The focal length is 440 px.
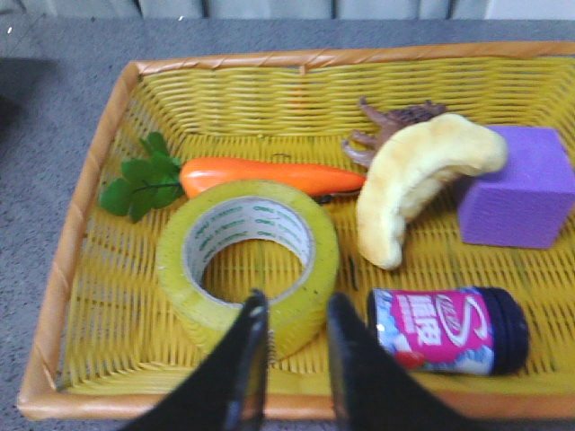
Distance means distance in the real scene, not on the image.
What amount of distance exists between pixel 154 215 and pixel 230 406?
0.952 ft

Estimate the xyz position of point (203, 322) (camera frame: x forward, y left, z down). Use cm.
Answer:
(23.9, 4.7, 6.3)

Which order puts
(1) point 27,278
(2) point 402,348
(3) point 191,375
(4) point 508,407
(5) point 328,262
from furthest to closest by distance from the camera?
(1) point 27,278
(5) point 328,262
(2) point 402,348
(4) point 508,407
(3) point 191,375

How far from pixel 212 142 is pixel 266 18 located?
0.239m

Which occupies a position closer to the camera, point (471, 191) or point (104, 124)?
point (471, 191)

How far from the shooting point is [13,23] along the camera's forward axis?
0.564m

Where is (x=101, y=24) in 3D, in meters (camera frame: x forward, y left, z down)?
(0.554, 0.236, -0.227)

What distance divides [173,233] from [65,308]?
0.236 ft

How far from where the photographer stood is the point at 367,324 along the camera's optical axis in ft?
0.865

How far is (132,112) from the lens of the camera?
14.08 inches

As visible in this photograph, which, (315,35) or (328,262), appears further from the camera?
(315,35)

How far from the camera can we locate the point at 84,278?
265 mm

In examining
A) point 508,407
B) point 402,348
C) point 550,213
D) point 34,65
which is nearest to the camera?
point 508,407

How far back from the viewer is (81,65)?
0.498 meters

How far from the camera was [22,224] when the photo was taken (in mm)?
358

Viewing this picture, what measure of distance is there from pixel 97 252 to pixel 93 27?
1.279 ft

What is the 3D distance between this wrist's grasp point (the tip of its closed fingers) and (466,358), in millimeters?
156

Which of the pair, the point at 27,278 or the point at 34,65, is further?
the point at 34,65

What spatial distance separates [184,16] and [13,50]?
204mm

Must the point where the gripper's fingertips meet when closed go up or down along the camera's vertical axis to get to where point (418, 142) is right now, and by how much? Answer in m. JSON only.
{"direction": "up", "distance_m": 0.075}

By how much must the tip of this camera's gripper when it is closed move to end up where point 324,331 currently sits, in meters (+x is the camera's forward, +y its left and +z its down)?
(0.160, -0.021, 0.047)

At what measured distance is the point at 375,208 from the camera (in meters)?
0.313

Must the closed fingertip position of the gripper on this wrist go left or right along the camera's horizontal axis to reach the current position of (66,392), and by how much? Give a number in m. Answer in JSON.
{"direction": "left", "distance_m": 0.110}

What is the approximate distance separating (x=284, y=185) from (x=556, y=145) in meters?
0.185

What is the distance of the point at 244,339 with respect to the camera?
0.089 m

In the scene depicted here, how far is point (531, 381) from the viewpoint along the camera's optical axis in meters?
0.242

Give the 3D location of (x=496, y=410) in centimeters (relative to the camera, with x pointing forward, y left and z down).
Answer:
(20.6, -9.5, 9.5)
